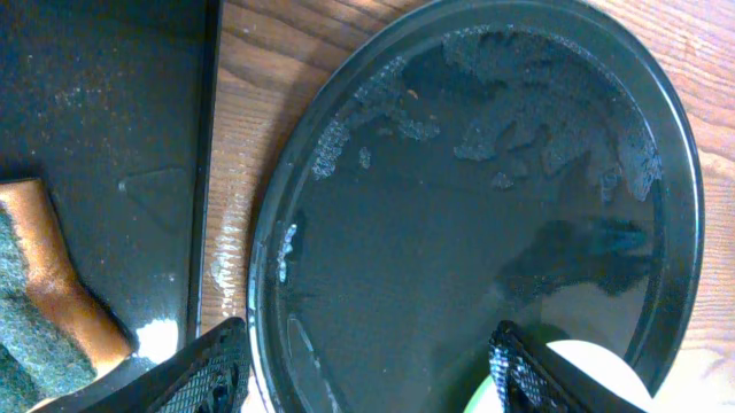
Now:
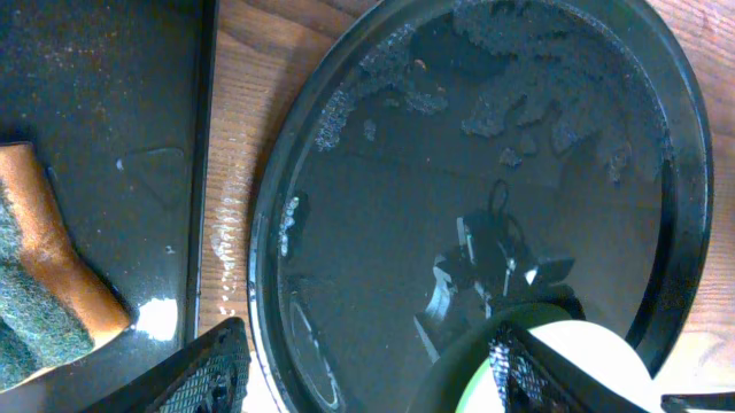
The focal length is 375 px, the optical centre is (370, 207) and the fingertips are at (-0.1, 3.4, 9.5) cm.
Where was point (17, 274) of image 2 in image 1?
[23, 307]
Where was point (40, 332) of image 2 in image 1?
[44, 363]
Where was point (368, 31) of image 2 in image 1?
[361, 65]
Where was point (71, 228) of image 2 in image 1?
[76, 260]
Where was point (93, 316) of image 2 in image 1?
[96, 345]
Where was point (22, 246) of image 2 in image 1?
[28, 279]
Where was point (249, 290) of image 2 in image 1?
[249, 317]
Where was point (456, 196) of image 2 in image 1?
[450, 218]
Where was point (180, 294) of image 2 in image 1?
[181, 320]
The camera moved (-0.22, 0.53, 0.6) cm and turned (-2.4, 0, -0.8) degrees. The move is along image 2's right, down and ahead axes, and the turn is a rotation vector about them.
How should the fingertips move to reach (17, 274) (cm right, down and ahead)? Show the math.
Match in image 1: (23, 307)
Lens distortion: small, but the parallax is too slight for a reliable depth
Depth: about 14.1 cm
Right of the camera: about -13.5 cm
Down from the camera: about 2.6 cm
Offset = (right, down, depth) - fingertips = (-13.5, 2.6, 14.1) - (-0.1, 3.4, 9.5) = (-13.4, -0.8, 4.6) cm
Is that point where the fingertips would close? no
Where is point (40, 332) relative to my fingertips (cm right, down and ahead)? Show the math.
Match in image 1: (44, 363)
Lens distortion: small
With the camera's turn undone = (44, 363) rotated by (2.4, 0, 0.8) degrees = (47, 340)
Shift in y = 340 - 332 = 8 px, too small to triangulate
Depth: about 14.4 cm
Right of the camera: about -12.9 cm
Down from the camera: about 4.9 cm
Offset = (right, down, depth) - fingertips = (-12.9, 4.9, 14.4) - (-0.1, 3.4, 9.5) = (-12.8, 1.5, 4.9) cm
Is that point where the fingertips would close? no
